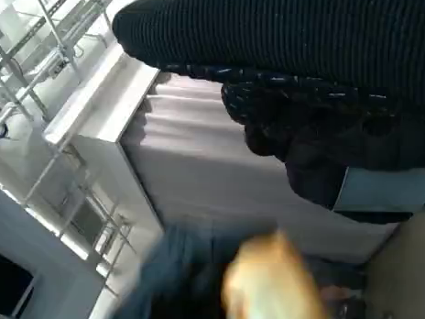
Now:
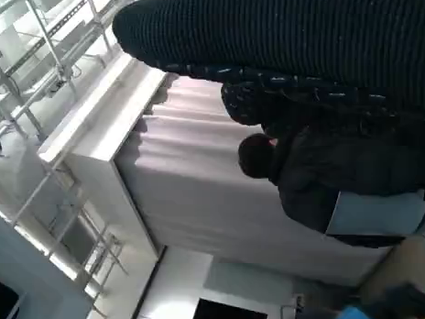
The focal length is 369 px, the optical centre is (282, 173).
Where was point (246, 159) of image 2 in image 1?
[253, 136]
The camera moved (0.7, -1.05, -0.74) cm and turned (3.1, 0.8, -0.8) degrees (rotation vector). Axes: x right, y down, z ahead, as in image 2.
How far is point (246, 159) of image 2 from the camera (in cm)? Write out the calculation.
In image 1: (253, 136)
Lens distortion: small
Corrected for the turn = (253, 136) rotated by (-3.1, -0.8, 0.8) degrees = (248, 156)
Shift in y = 156 - 159 = -3 px, too small to triangulate
Depth by eye: about 136.9 cm
